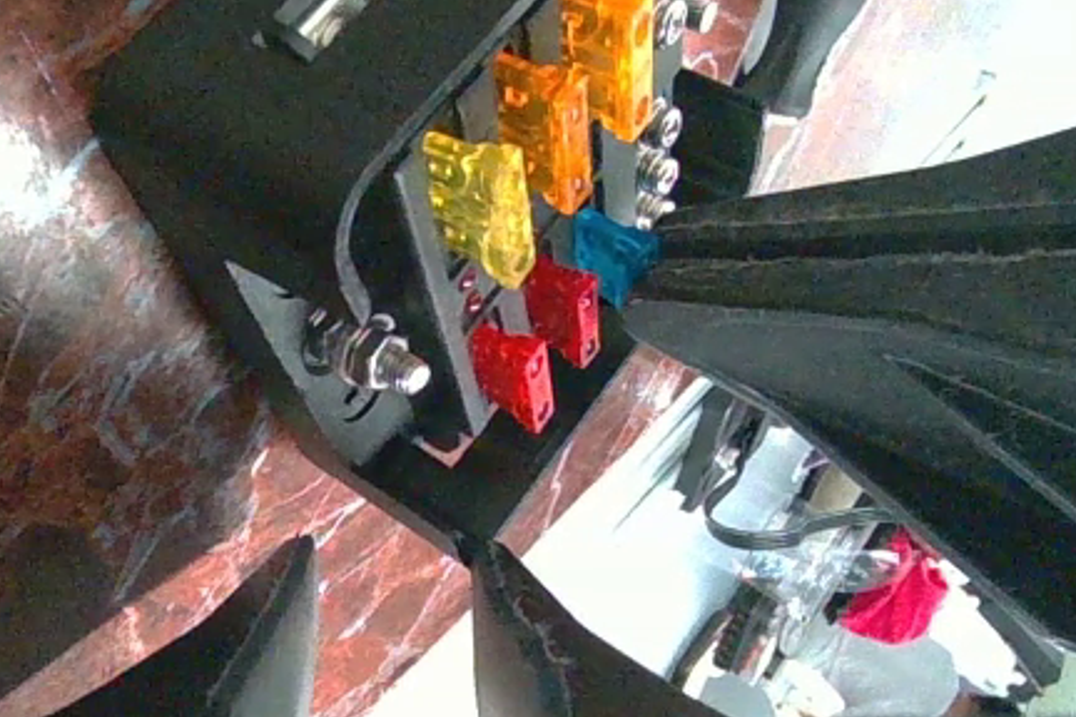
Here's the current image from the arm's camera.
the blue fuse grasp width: 1.0 cm
